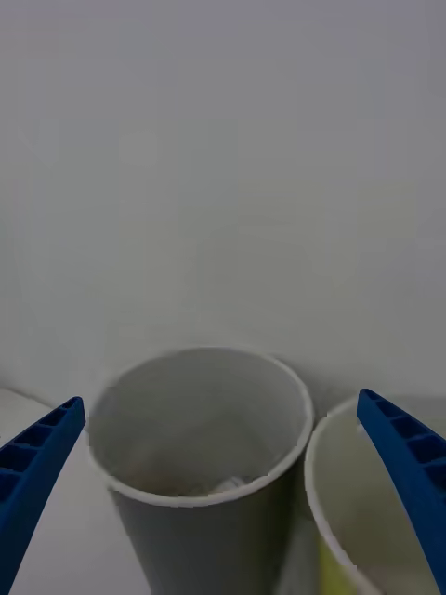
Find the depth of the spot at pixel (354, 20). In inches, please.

10.4 inches

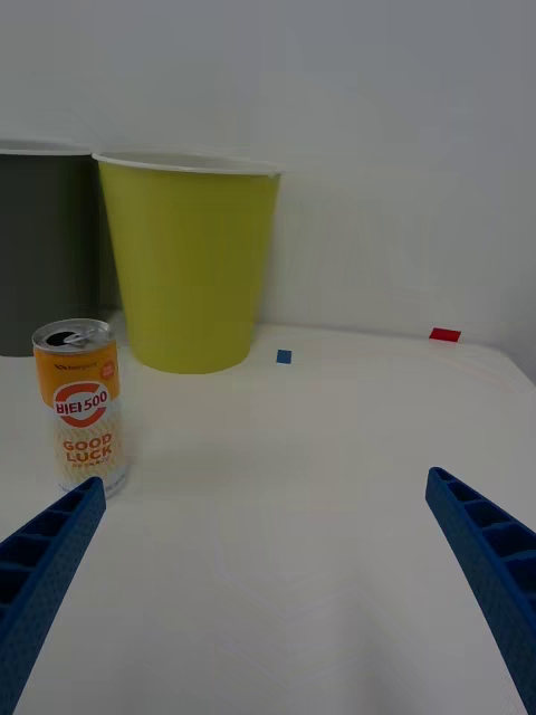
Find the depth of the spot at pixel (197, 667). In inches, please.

9.4 inches

